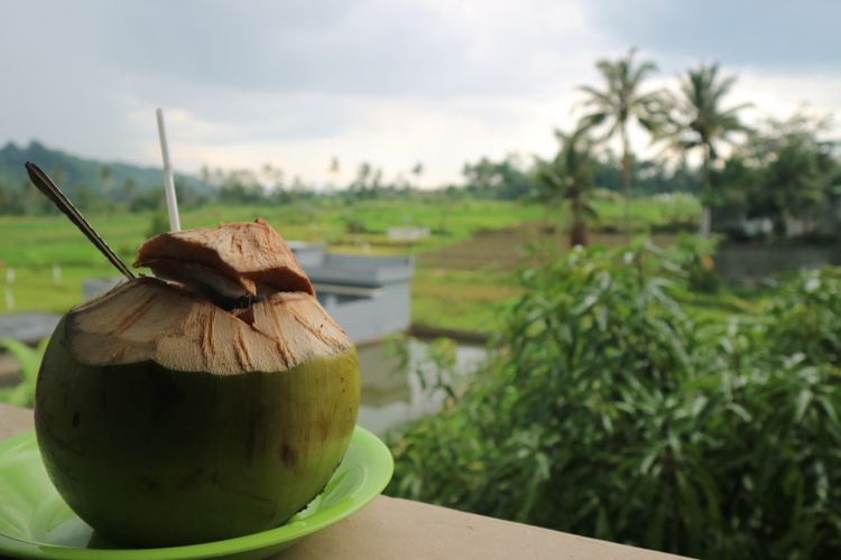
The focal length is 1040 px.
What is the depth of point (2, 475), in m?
0.61
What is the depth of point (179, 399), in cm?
52.1
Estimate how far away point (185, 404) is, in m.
0.52
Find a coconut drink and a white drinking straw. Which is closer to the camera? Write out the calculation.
Coconut drink: at (199, 393), depth ≈ 52.3 cm
White drinking straw: at (168, 177), depth ≈ 61.9 cm
Comparison: 52.3 < 61.9
Closer: coconut drink
